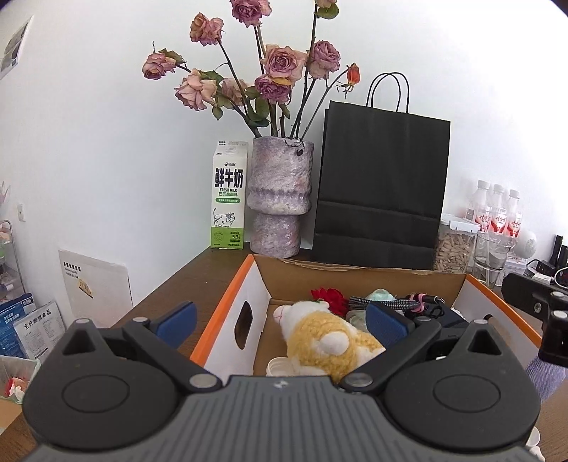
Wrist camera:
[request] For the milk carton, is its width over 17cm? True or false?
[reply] false
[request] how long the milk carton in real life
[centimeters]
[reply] Probably 23.6cm.
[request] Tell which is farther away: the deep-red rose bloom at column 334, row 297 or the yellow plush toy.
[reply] Probably the deep-red rose bloom.
